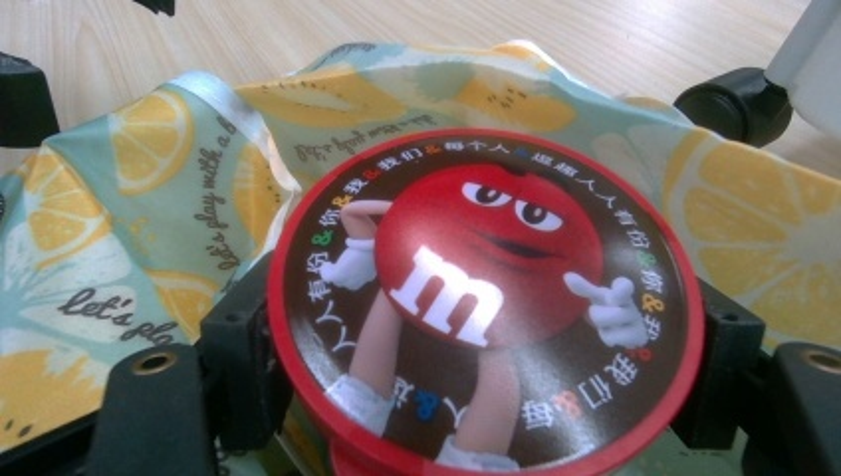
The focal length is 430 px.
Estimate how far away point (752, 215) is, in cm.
7.4
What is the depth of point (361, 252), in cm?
7.4
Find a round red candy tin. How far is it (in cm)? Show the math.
Pixel: (486, 312)
Edges: (268, 300), (701, 303)
Span in the image = √((701 - 268)² + (303 - 300)²) = 433 px
Actual span ≈ 7.1 cm
Depth = focal length · actual span / span in the image = 430 · 7.1 / 433 = 7.1 cm
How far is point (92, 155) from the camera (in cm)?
10.3
